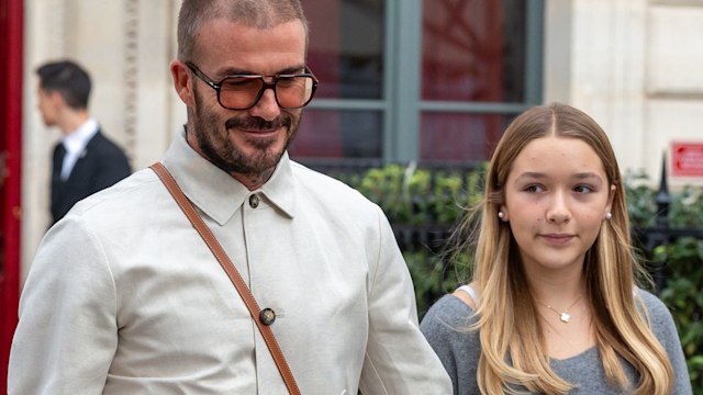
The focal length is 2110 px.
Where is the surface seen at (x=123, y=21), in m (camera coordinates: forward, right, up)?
(12.83, -1.39, 1.07)

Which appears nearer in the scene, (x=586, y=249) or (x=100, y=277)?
(x=100, y=277)

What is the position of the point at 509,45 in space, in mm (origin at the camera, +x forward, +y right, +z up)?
(14262, 1066, 1029)

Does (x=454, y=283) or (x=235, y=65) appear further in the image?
(x=454, y=283)

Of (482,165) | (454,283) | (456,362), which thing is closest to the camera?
(456,362)

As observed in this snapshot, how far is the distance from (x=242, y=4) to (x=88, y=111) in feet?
27.6

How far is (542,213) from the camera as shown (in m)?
5.65

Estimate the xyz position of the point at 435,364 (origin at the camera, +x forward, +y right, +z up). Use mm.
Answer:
(4696, 187, -373)

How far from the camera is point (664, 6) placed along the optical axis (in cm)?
1379

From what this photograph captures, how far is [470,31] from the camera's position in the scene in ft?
46.3

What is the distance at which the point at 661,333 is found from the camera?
229 inches

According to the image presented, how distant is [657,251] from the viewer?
29.2ft

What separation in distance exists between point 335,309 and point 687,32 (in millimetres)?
9832

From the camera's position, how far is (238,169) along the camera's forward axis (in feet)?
14.0

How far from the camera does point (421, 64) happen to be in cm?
1402

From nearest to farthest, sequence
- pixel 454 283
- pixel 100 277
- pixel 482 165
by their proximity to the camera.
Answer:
pixel 100 277 < pixel 454 283 < pixel 482 165

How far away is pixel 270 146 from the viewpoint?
13.6ft

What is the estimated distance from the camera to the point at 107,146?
35.5 feet

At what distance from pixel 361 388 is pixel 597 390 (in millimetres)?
991

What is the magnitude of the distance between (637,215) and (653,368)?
3.69 meters

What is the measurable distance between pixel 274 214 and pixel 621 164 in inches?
374

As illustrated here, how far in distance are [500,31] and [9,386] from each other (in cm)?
1023

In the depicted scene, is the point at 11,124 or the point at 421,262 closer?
the point at 421,262
